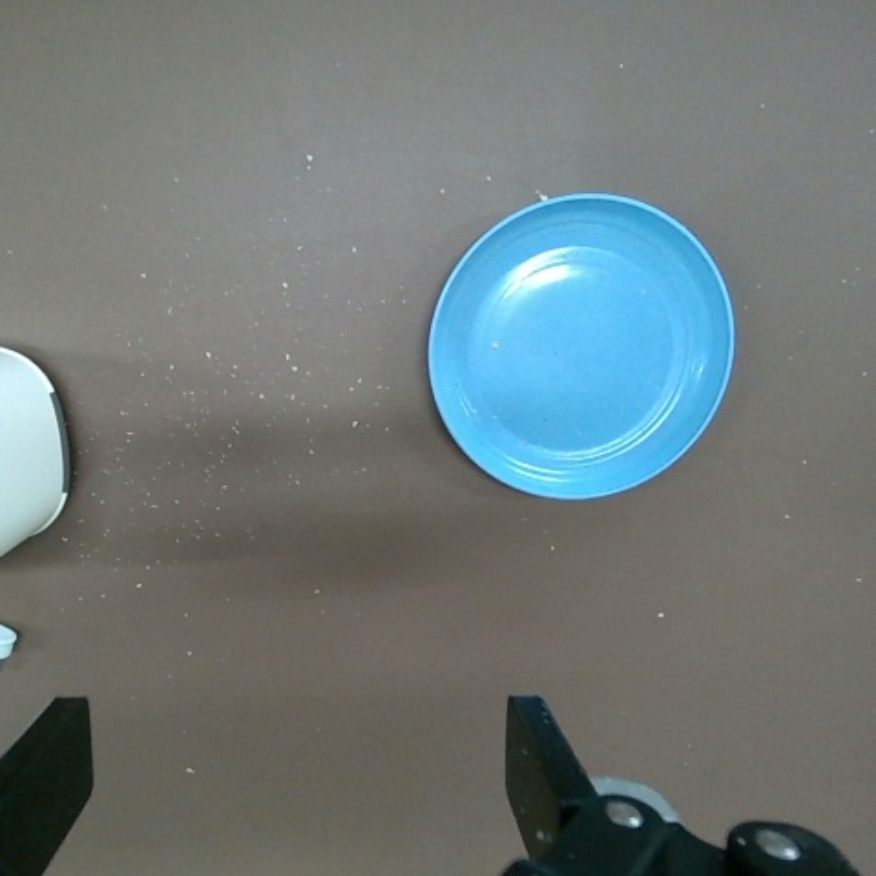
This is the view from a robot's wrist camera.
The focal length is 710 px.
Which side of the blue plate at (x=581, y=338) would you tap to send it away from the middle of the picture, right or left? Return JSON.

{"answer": "left"}

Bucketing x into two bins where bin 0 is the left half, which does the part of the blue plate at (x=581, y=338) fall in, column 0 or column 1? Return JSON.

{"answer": "column 1"}

